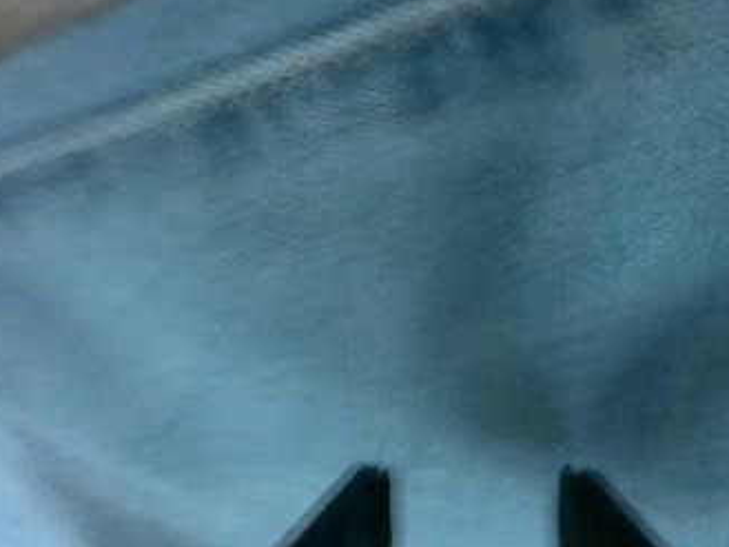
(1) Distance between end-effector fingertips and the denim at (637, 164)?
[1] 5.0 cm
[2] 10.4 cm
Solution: 1
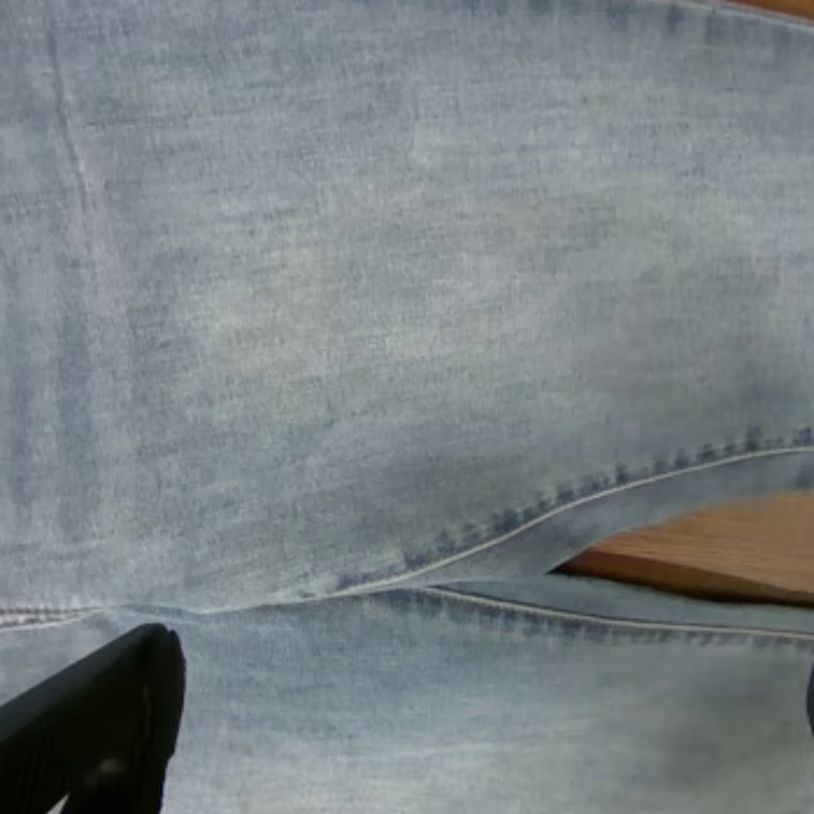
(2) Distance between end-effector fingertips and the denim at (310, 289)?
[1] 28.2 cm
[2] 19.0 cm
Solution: 2
